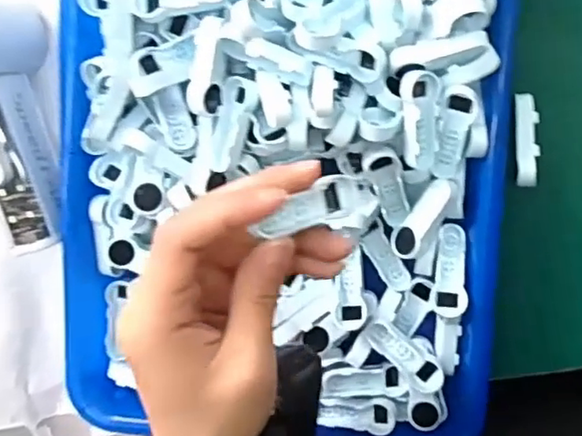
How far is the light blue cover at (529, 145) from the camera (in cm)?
32.7
